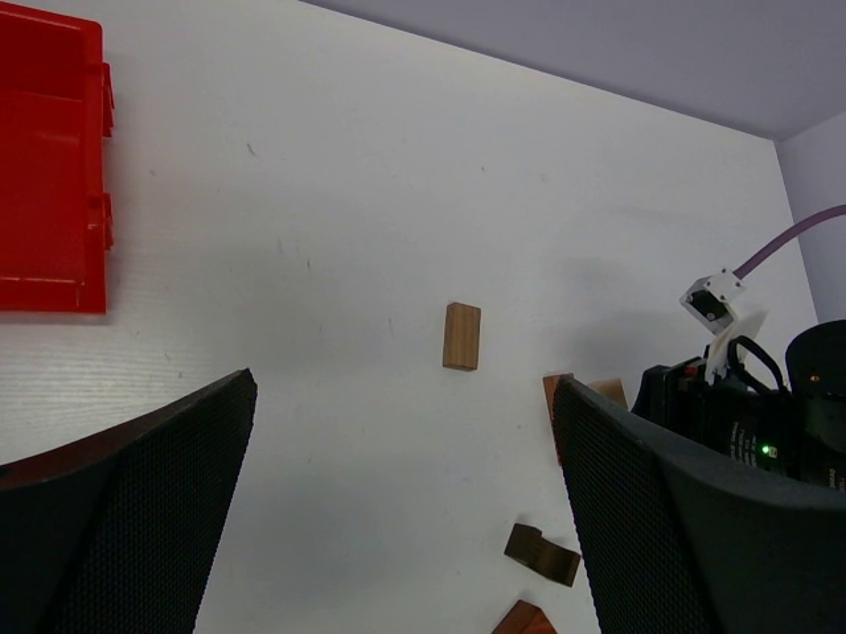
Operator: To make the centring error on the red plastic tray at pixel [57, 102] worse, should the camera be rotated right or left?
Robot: right
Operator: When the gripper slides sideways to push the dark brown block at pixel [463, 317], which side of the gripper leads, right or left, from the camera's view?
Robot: right
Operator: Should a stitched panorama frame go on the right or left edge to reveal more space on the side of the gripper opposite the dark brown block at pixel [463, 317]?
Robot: left
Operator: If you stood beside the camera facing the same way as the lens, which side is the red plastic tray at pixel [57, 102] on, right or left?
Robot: left
